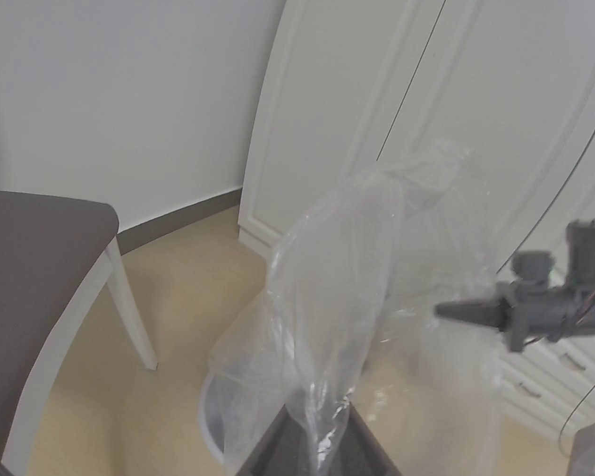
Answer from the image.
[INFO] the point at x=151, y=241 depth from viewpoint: 34 inches
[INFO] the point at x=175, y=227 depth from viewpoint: 37 inches
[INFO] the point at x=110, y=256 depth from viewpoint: 12 inches
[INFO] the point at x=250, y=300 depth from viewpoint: 30 inches
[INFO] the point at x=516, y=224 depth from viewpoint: 17 inches
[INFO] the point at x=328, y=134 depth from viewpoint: 24 inches
